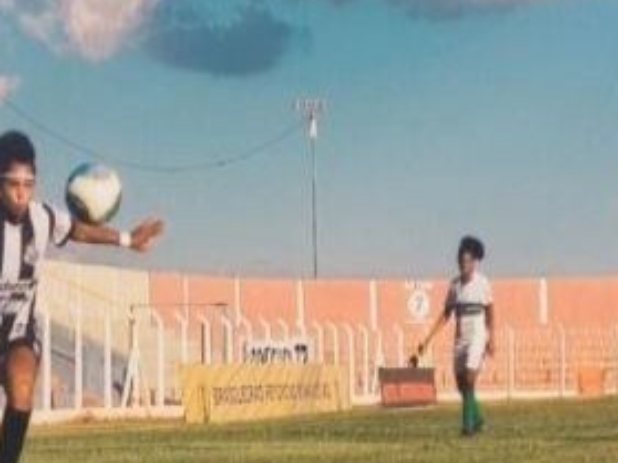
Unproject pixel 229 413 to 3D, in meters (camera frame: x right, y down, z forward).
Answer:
(-1.33, 3.04, 36.12)

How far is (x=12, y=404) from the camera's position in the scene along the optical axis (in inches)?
446

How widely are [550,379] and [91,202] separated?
60.6 meters

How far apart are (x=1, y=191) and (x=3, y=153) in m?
0.20

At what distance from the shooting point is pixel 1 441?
1164cm

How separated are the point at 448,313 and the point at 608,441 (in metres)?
3.88

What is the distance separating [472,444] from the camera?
21.3 meters

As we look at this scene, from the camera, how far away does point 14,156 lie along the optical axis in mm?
11178

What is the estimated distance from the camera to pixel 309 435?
25681mm

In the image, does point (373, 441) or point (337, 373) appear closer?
point (373, 441)

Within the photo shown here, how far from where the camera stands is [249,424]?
32760 millimetres

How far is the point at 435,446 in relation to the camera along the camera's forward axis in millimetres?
20891

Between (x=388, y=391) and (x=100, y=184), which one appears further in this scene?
(x=388, y=391)

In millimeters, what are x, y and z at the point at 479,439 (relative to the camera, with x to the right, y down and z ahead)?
(1775, 2168, 22547)

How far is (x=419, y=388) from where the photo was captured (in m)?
51.4

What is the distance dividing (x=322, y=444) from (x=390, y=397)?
27583 millimetres

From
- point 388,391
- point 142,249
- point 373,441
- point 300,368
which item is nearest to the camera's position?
point 142,249

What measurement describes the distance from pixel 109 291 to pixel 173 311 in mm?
5844

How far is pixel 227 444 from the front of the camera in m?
23.2

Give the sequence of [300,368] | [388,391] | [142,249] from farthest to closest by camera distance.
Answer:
[388,391]
[300,368]
[142,249]

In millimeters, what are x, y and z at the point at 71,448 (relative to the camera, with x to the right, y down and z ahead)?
(-2617, 2398, 23791)

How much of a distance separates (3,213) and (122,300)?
57.6 meters

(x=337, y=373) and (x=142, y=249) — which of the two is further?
(x=337, y=373)
